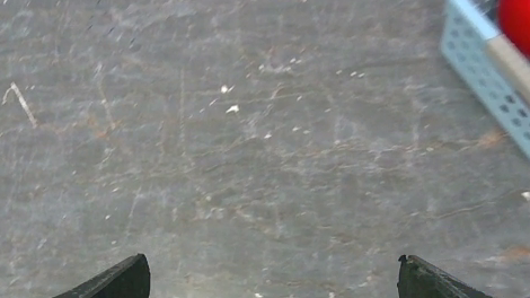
If the basket at [526, 86] were dragged vertically to the bottom of the photo, would the bottom-right quarter contain it? Return JSON.

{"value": "yes"}

For the shortest reach from an image edge to the basket at [526, 86], should the arm enter from the left or right edge? Return JSON.

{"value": "right"}

